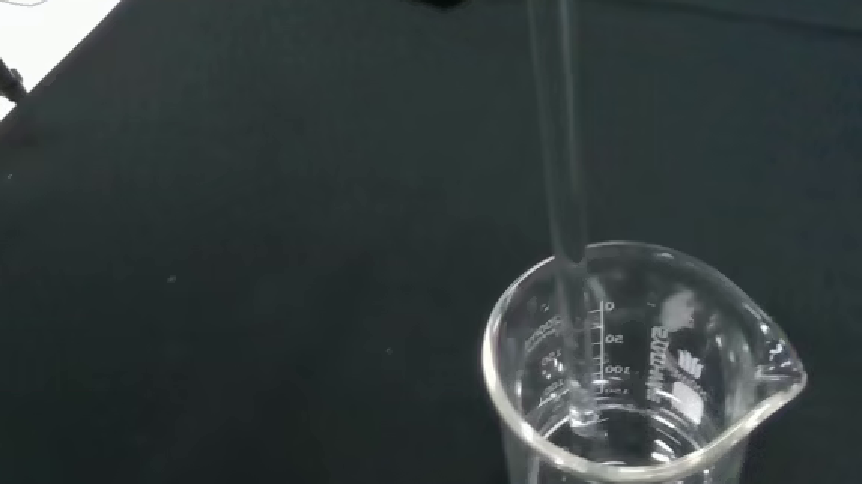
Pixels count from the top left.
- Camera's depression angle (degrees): 50 deg
